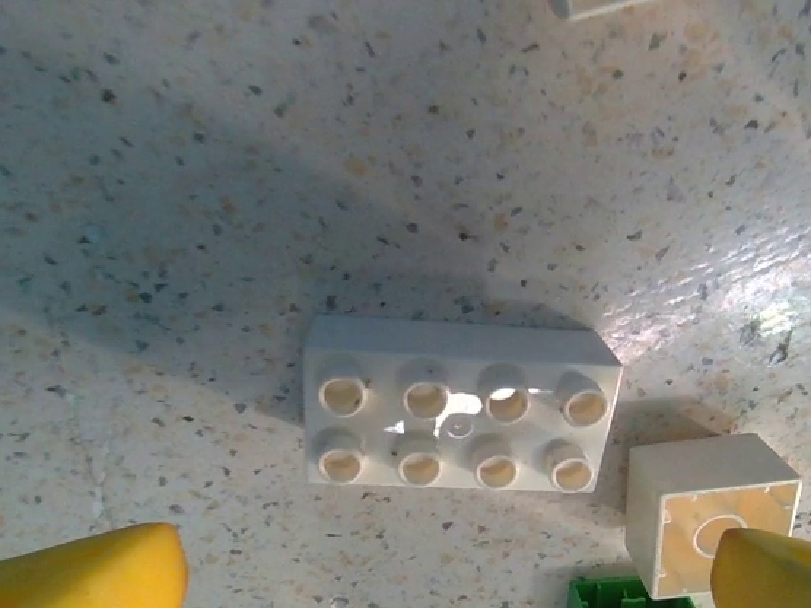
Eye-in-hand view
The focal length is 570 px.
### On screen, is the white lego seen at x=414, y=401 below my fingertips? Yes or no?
no

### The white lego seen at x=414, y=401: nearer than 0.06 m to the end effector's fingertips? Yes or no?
yes

